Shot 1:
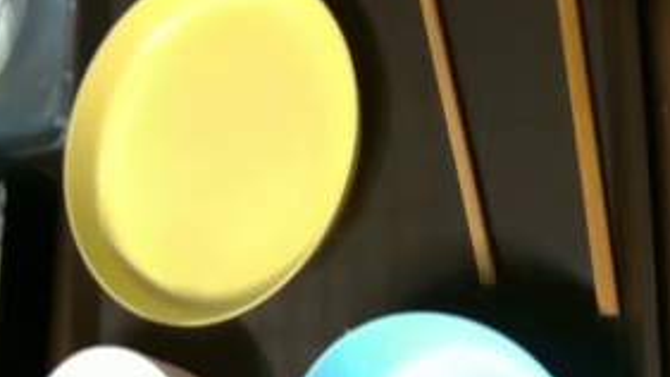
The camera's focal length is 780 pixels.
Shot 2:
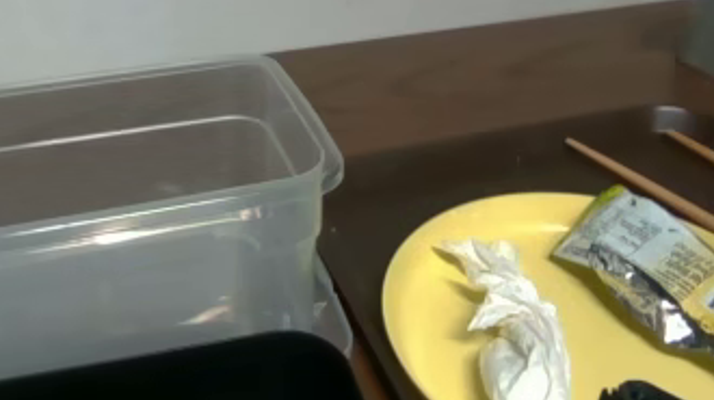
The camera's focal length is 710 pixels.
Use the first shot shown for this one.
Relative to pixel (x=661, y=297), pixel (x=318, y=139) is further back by 3.0 in.
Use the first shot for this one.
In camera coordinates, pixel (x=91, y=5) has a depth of 18.0 in.
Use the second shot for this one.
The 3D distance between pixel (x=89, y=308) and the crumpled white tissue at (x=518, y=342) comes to 6.7 in.
